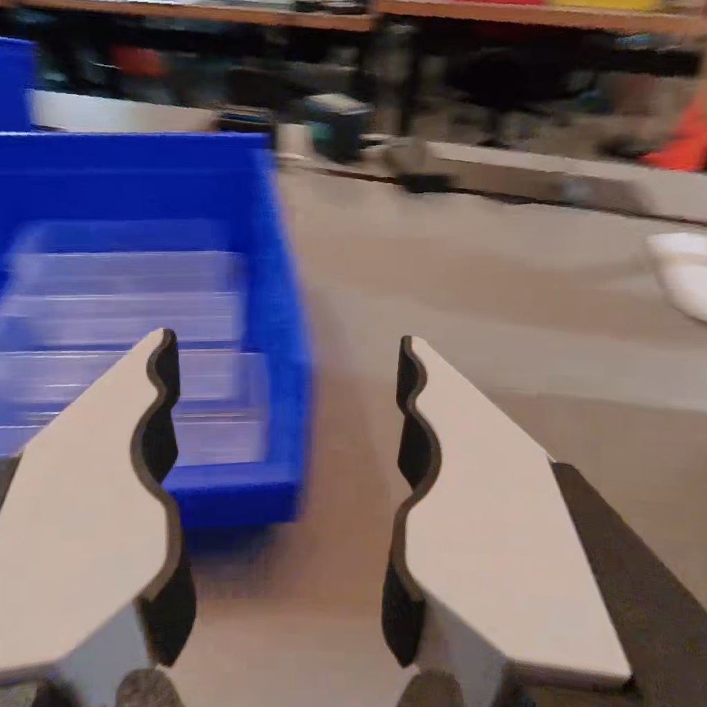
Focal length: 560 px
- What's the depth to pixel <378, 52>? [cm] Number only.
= 195.1
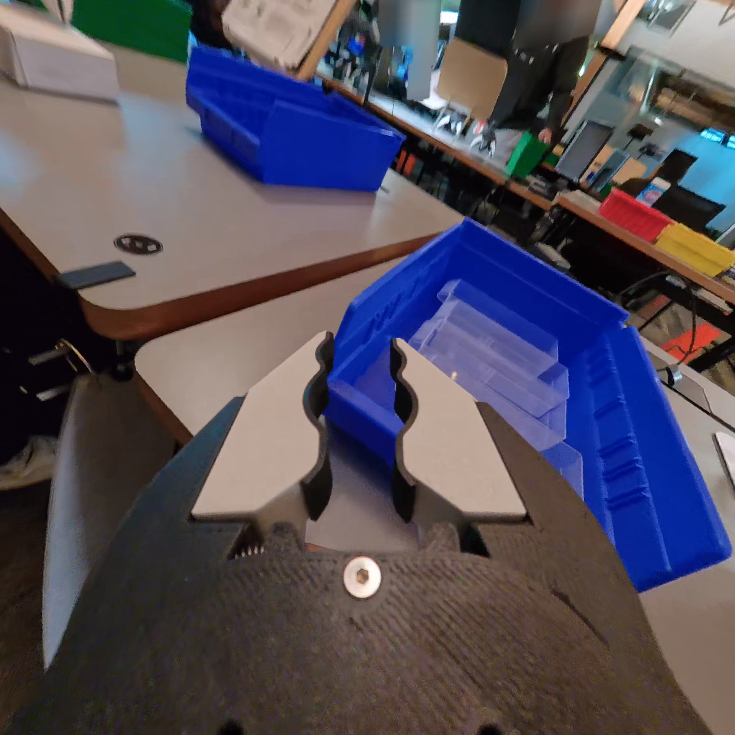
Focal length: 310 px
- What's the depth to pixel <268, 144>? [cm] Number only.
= 41.4
